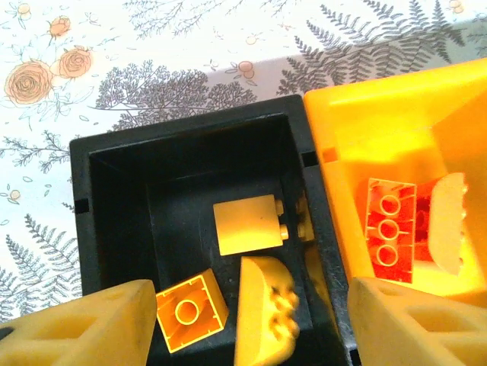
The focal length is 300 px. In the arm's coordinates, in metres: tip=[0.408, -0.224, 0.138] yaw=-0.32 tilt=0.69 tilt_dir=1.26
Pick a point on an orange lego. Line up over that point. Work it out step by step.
Orange lego: at (192, 308)
Where the gripper would land: (251, 276)
Gap right in the picture ≈ -0.034 m
Gap up in the picture ≈ -0.019 m
Picture right, in the arm's axes = (cos(yaw), sin(yaw)) = (cos(-0.32), sin(-0.32)) = (0.949, -0.315)
Picture up, in the arm's axes = (-sin(yaw), cos(yaw)) = (0.315, 0.949)
Move = gap right × picture right + gap up × picture up = -0.034 × (0.949, -0.315) + (-0.019) × (0.315, 0.949) = (-0.038, -0.007) m
New position = tip + move = (0.408, -0.224) + (-0.038, -0.007) = (0.370, -0.231) m
Distance to move = √((-0.038)² + (-0.007)²) = 0.039 m
Lined up already (within 0.02 m)? 0.039 ≥ 0.02, so no
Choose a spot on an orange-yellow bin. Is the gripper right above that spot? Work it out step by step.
Orange-yellow bin: at (412, 127)
Where the gripper would land: (251, 276)
Gap right in the picture ≈ 0.116 m
Gap up in the picture ≈ 0.098 m
Picture right, in the arm's axes = (cos(yaw), sin(yaw)) = (cos(-0.32), sin(-0.32)) = (0.949, -0.315)
Picture up, in the arm's axes = (-sin(yaw), cos(yaw)) = (0.315, 0.949)
Move = gap right × picture right + gap up × picture up = 0.116 × (0.949, -0.315) + 0.098 × (0.315, 0.949) = (0.141, 0.056) m
New position = tip + move = (0.408, -0.224) + (0.141, 0.056) = (0.549, -0.168) m
Distance to move = √(0.141² + 0.056²) = 0.152 m
Lined up (within 0.02 m)? 0.152 ≥ 0.02, so no
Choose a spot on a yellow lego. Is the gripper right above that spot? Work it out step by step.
Yellow lego: at (249, 226)
Where the gripper would land: (251, 276)
Gap right in the picture ≈ -0.001 m
Gap up in the picture ≈ 0.028 m
Picture right, in the arm's axes = (cos(yaw), sin(yaw)) = (cos(-0.32), sin(-0.32)) = (0.949, -0.315)
Picture up, in the arm's axes = (-sin(yaw), cos(yaw)) = (0.315, 0.949)
Move = gap right × picture right + gap up × picture up = -0.001 × (0.949, -0.315) + 0.028 × (0.315, 0.949) = (0.008, 0.027) m
New position = tip + move = (0.408, -0.224) + (0.008, 0.027) = (0.416, -0.197) m
Distance to move = √(0.008² + 0.027²) = 0.028 m
Lined up (within 0.02 m)? 0.028 ≥ 0.02, so no
